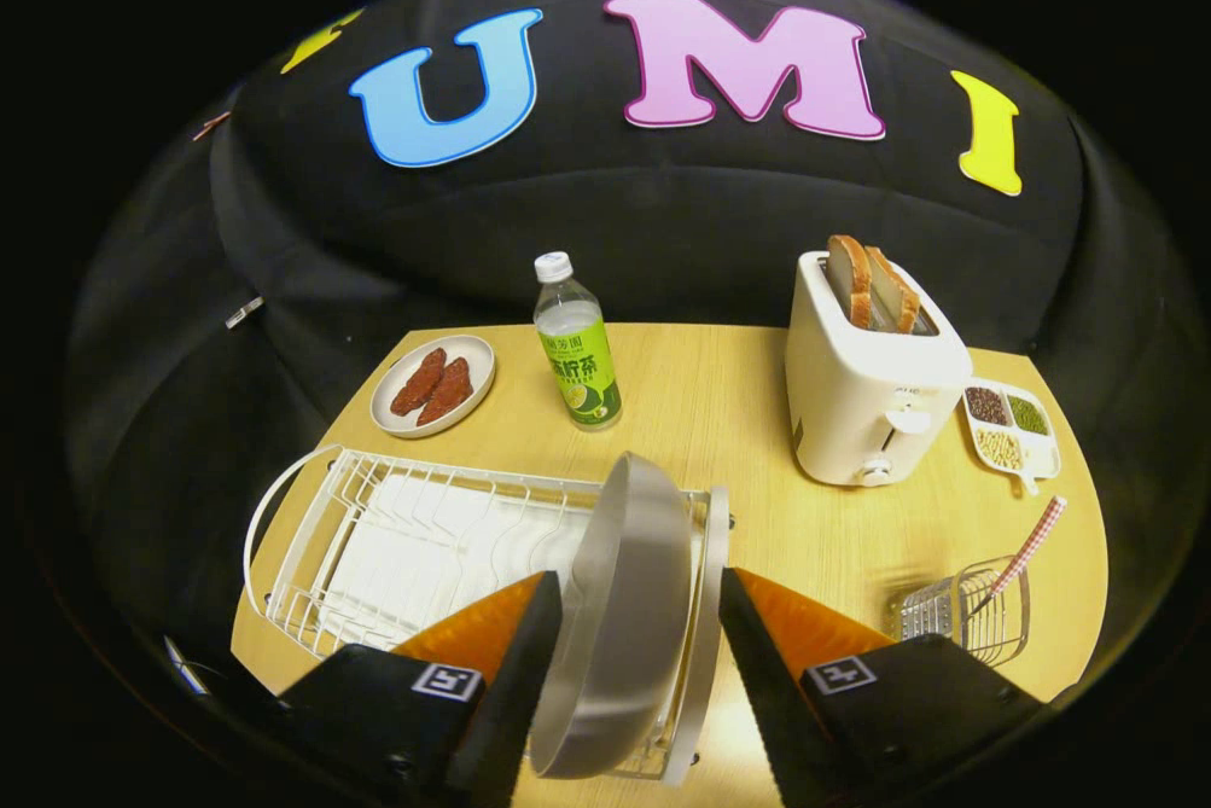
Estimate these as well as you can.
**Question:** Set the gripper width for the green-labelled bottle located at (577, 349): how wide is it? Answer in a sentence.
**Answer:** The width of the green-labelled bottle located at (577, 349) is 57 millimetres.

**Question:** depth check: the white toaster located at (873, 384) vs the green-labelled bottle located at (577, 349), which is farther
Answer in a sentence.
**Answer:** Given the white toaster located at (873, 384) and the green-labelled bottle located at (577, 349), the farther one from the lens is the green-labelled bottle.

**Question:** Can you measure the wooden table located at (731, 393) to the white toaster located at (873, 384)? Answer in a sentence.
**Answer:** From the wooden table located at (731, 393) to the white toaster located at (873, 384) it is 218 millimetres.

